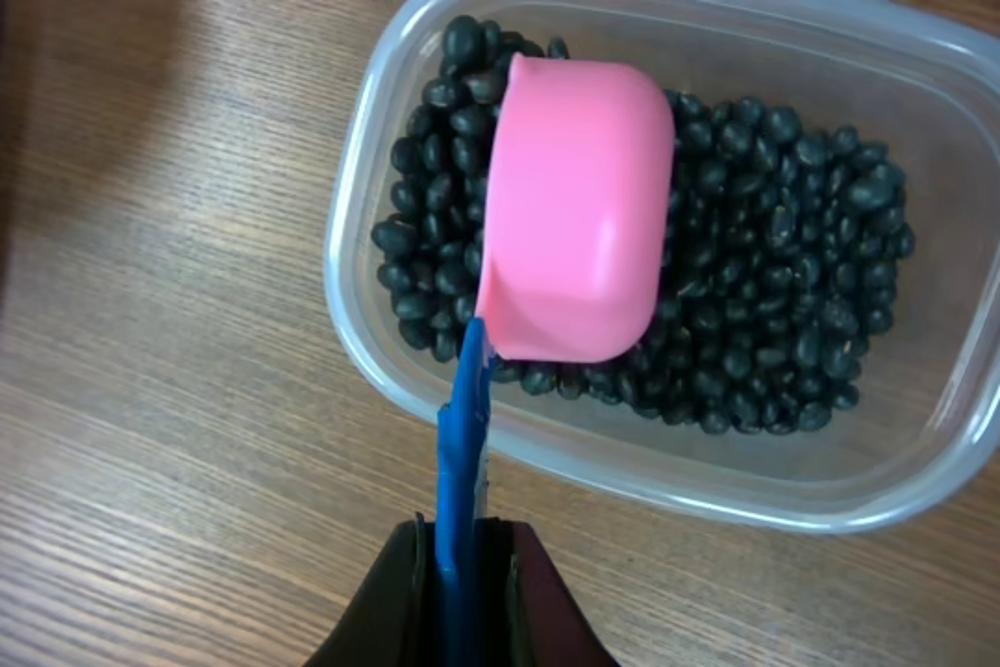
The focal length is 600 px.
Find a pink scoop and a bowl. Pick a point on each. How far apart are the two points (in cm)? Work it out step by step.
Pink scoop: at (578, 184), depth ≈ 12.6 cm
Bowl: at (780, 488), depth ≈ 14.1 cm
Difference across the image ≈ 8.5 cm
Depth difference = 14.1 - 12.6 = 1.5 cm
Straight-line distance = √(difference across the image² + depth difference²) = √(8.5² + 1.5²) = 8.6 cm
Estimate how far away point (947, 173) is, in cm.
18.8
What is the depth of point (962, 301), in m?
0.194
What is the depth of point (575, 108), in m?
0.128
